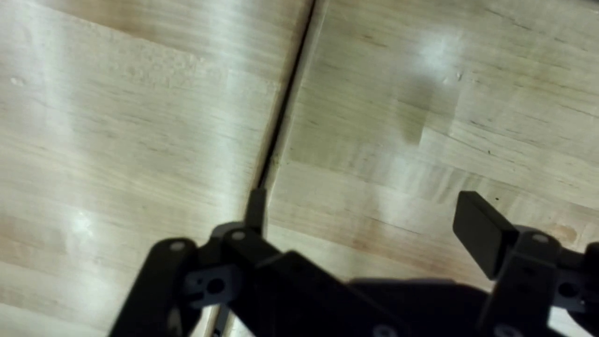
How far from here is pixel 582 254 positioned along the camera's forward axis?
0.115 m

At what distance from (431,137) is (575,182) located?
0.091 m

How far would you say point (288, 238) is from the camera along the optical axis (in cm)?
24.4

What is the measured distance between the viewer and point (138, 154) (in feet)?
0.735

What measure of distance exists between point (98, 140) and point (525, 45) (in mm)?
253

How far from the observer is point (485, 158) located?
203mm

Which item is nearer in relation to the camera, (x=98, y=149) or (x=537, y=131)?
(x=537, y=131)

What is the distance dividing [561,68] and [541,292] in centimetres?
14.7

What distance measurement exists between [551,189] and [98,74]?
10.97 inches

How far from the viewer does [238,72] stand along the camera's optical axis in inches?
7.66

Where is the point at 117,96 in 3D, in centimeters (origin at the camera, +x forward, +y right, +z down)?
(20.7, -11.0, -4.4)

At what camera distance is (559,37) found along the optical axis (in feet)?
0.564

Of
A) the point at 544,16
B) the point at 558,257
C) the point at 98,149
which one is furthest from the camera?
the point at 98,149

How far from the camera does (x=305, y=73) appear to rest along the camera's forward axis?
192 millimetres

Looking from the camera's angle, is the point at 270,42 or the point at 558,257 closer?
the point at 558,257

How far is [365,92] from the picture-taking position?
19.3cm

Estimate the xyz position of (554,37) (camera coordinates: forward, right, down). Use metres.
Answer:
(0.172, 0.127, -0.066)

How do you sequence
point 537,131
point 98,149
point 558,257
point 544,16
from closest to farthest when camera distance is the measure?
point 558,257
point 544,16
point 537,131
point 98,149

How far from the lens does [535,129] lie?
0.193 metres

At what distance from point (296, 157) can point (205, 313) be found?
0.552ft

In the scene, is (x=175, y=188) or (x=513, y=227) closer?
(x=513, y=227)

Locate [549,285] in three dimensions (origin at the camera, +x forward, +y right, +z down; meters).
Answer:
(0.087, 0.063, 0.029)

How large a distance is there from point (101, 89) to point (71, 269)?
6.41 inches
